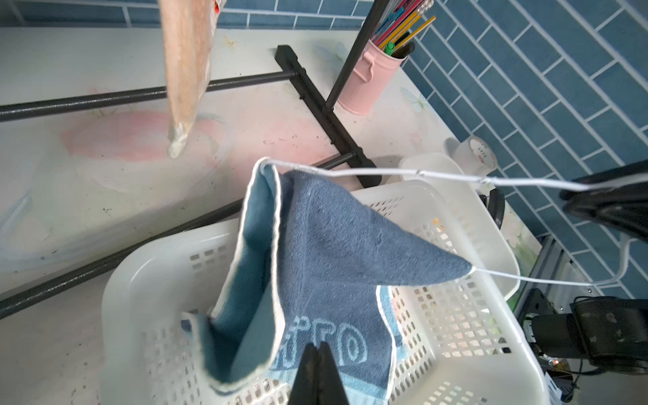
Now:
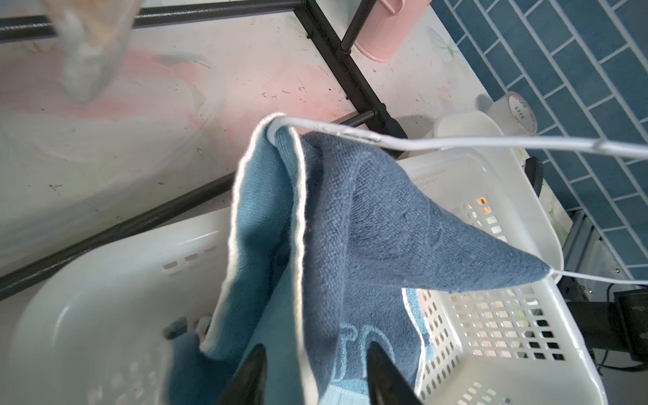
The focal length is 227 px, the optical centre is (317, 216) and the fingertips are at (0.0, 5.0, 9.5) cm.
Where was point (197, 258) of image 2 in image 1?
[212, 253]
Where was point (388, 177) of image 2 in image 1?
[338, 196]
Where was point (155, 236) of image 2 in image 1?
[185, 235]
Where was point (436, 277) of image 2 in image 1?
[384, 270]
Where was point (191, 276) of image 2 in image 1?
[206, 269]
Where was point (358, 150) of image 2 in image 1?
[314, 179]
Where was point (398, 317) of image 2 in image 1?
[372, 319]
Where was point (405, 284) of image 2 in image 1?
[367, 280]
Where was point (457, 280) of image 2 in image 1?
[400, 273]
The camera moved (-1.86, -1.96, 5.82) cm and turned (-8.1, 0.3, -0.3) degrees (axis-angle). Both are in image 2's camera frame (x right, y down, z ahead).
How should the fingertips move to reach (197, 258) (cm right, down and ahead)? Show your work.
In image 1: (212, 253)
Lens distortion: small
Without the rotation = (212, 253) rotated by (8.1, -0.3, 0.3) degrees = (212, 220)
Parallax in y = 220 - 258 = -38 px
Pixels from centre = 220 - 216 = 4 px
Depth = (focal length * move down - pixels from centre * move ahead) / parallax = (227 * (-1.96) - 4 * 5.82) / (-38) = (-444.92 - 23.28) / (-38) = -468.2 / (-38) = 12.3 cm
Right of the camera: about -6.5 cm
Down from the camera: about 2.1 cm
From the fingertips = (right, down, depth) - fingertips = (-6.5, 2.1, 12.3) - (0.0, 5.0, 9.5) = (-6.5, -2.9, 2.8) cm
Between the fingers? no
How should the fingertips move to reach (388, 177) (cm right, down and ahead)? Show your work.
In image 1: (338, 196)
Lens distortion: small
Without the rotation = (338, 196) rotated by (8.1, -0.3, 0.3) degrees = (337, 163)
Parallax in x = 337 - 388 = -51 px
Pixels from centre = 337 - 317 = 20 px
Depth = (focal length * move right - pixels from centre * move ahead) / parallax = (227 * (-1.86) - 20 * 5.82) / (-51) = (-422.22 - 116.4) / (-51) = -538.62 / (-51) = 10.6 cm
Right of the camera = (x - centre x) * depth / focal length = (388 - 317) * 10.6 / 227 = 3.3 cm
Down from the camera = (y - centre y) * depth / focal length = (177 - 216) * 10.6 / 227 = -1.8 cm
From the fingertips = (right, down, depth) - fingertips = (3.3, -1.8, 10.6) - (0.0, 5.0, 9.5) = (3.3, -6.8, 1.1) cm
Between the fingers? no
